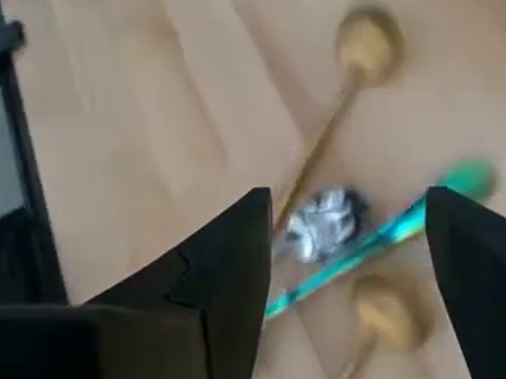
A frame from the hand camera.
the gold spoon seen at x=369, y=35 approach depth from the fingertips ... 6 inches
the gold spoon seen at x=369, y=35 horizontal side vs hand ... right
